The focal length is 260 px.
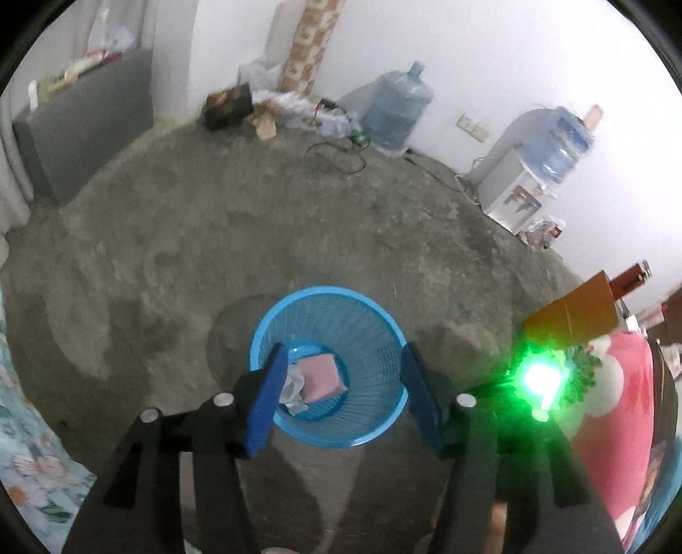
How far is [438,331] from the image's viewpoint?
0.745m

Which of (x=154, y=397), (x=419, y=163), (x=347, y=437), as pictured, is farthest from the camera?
(x=419, y=163)

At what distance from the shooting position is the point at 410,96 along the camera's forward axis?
89.5cm

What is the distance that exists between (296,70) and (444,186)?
3.059 feet

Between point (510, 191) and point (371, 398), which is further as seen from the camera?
point (510, 191)

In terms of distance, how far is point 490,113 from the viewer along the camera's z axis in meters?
0.922

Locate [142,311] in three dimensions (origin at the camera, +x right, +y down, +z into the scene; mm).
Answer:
(-471, 54, 495)

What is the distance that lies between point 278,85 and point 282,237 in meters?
0.927

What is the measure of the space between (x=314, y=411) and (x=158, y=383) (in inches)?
13.76

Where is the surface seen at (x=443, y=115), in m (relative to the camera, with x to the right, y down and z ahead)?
(0.522, -0.867, 1.035)

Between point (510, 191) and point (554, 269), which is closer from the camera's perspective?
point (510, 191)

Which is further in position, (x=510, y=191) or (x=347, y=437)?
(x=510, y=191)

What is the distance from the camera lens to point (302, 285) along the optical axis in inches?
26.39

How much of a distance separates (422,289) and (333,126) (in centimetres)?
81.5

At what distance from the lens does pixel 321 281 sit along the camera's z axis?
694 millimetres

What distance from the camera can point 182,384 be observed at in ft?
1.517

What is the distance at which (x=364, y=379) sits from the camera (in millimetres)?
521

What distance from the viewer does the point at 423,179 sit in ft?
3.738

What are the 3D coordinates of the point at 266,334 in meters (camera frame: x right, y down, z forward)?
(-0.105, 0.066, 0.362)

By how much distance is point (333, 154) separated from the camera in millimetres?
1001

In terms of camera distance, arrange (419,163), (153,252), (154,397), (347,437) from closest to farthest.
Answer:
(347,437) → (154,397) → (153,252) → (419,163)

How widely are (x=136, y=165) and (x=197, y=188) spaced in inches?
12.87

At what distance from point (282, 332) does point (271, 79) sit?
1235 millimetres
